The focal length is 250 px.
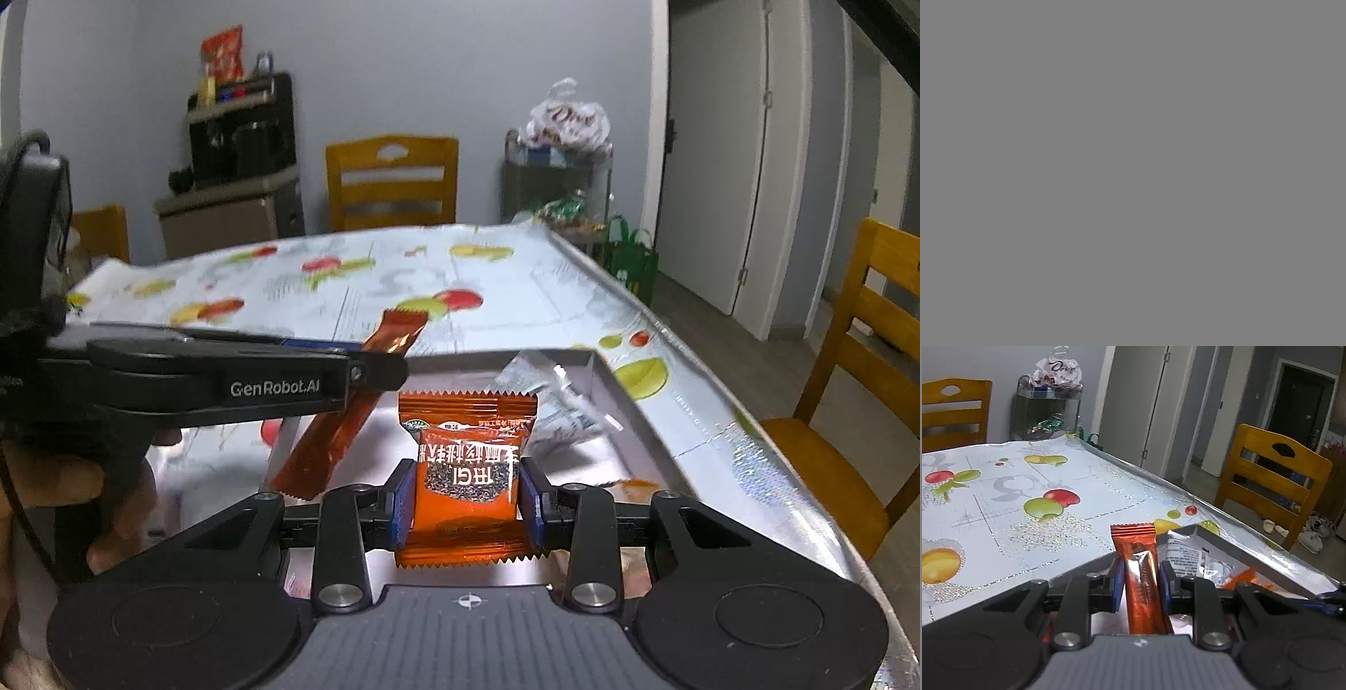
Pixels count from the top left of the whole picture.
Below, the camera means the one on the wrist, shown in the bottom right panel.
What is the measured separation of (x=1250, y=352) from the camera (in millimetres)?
2469

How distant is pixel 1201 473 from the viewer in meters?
3.22

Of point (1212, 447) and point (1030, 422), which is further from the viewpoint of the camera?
point (1212, 447)

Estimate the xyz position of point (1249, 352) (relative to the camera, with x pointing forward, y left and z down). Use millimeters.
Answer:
(2482, -1481, -2122)

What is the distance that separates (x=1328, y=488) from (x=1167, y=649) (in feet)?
11.53

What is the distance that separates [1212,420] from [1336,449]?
69.39 inches

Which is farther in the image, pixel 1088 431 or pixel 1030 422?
pixel 1088 431

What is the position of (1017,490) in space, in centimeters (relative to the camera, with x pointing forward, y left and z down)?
(35.5, 17.7, -4.1)

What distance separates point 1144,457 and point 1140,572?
8.151 ft

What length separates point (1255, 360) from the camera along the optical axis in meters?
2.58

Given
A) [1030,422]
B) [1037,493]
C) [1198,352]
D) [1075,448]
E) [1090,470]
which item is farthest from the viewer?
[1198,352]

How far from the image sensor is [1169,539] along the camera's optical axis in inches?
9.98

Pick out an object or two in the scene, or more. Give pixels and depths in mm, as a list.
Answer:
- foil tablecloth [1122, 496]: 401 mm
- shiny orange stick wrapper [1144, 584]: 140 mm

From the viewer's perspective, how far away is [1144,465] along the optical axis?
258.9 cm

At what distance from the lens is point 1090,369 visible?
4.590 feet

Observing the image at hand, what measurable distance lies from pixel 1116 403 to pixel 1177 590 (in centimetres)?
272.6

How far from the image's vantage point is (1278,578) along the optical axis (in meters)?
0.23

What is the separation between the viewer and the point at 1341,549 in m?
2.11
